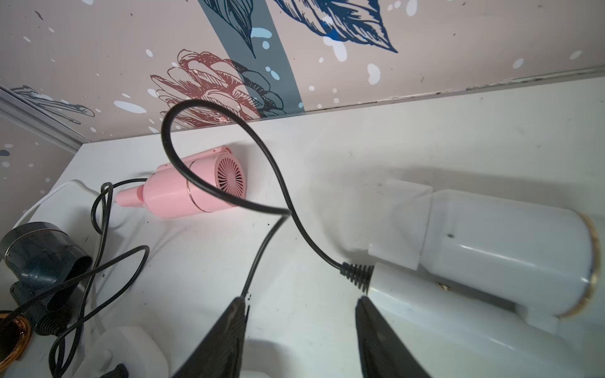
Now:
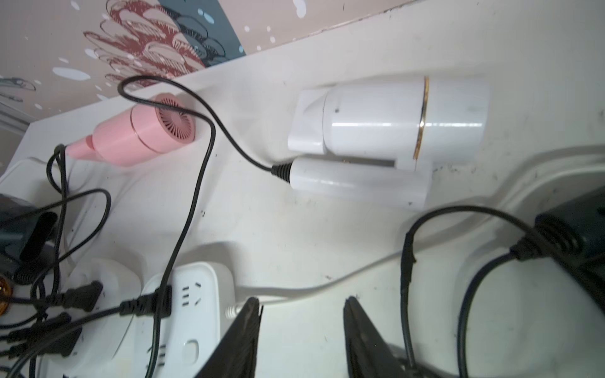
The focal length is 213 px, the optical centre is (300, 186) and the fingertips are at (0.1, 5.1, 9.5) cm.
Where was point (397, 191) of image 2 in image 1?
[533, 357]
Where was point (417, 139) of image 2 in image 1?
[579, 298]
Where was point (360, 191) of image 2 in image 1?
[472, 339]
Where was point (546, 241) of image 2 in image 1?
out of view
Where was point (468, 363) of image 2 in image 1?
out of view
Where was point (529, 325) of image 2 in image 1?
out of view
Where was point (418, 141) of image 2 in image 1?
[581, 303]
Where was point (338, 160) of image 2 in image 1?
[434, 282]
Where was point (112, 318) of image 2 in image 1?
out of view
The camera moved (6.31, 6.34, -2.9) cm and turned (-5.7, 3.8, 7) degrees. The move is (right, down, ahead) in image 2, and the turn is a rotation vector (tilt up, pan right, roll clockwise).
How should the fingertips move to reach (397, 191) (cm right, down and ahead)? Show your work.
In image 1: (533, 357)
Lens distortion: small
With the camera's turn undone = (533, 357) rotated by (5.7, -3.8, -7) degrees = (506, 291)
Disparity in x = 506 - 397 = 109 px
Pixels from centre = 506 - 300 = 206 px
Depth = (focal length × move right - pixels from centre × move ahead) / disparity = (213 × 6.31 - 206 × (-2.9)) / 109 = (1344.03 - (-597.4)) / 109 = 1941.43 / 109 = 17.8 cm
Right of the camera = (x - centre x) × depth / focal length = (397 - 300) × 17.8 / 213 = 8.1 cm
Down from the camera = (y - centre y) × depth / focal length = (191 - 186) × 17.8 / 213 = 0.4 cm
From the fingertips = (right, down, depth) - fingertips = (8.1, 0.4, 17.8) - (0.1, 5.1, 9.5) = (8.0, -4.7, 8.3) cm
If I closed now, would that point be between the fingertips? no
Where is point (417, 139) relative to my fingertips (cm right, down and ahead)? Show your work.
In image 1: (579, 298)
Lens distortion: small
With the camera's turn undone = (579, 298) rotated by (5.7, -3.8, -7) degrees = (544, 235)
Disparity in x = 544 - 417 = 127 px
Pixels from centre = 544 - 300 = 244 px
Depth = (focal length × move right - pixels from centre × move ahead) / disparity = (213 × 6.31 - 244 × (-2.9)) / 127 = (1344.03 - (-707.6)) / 127 = 2051.63 / 127 = 16.2 cm
Right of the camera ≈ 8.9 cm
Down from the camera ≈ -3.3 cm
From the fingertips = (right, down, depth) - fingertips = (8.9, -3.3, 16.2) - (0.1, 5.1, 9.5) = (8.8, -8.4, 6.7) cm
If I closed now, would that point be between the fingertips? no
